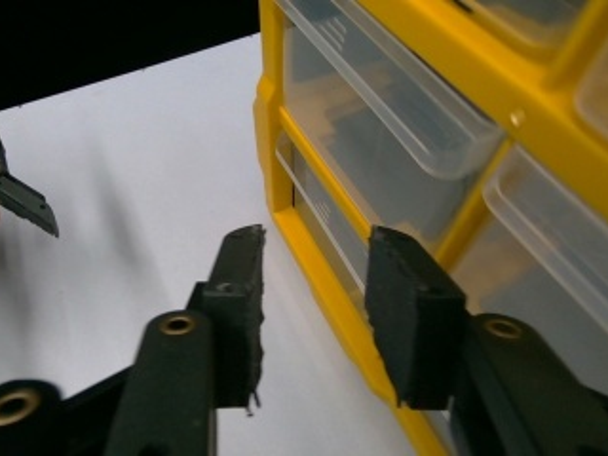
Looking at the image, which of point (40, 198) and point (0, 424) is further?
point (40, 198)

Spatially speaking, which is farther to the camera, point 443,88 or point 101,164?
point 101,164

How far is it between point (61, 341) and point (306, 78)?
23.5cm

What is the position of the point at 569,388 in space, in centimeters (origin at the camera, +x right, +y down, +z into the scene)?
(3.6, 2.2, 5.9)

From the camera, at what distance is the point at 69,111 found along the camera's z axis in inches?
15.26

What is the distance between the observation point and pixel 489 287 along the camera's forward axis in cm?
13.7

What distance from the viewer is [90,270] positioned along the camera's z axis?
0.300 m

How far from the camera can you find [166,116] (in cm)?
39.0

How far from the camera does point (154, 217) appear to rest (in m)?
0.328

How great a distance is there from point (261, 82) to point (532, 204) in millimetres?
158

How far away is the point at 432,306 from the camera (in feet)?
0.242

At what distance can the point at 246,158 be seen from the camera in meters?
0.366

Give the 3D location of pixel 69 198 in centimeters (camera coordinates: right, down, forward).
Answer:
(-19.8, -2.5, 33.4)

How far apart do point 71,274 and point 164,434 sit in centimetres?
29.5

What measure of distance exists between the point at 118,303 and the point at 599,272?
10.99 inches

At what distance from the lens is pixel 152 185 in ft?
1.134

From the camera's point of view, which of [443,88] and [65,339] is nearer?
[443,88]
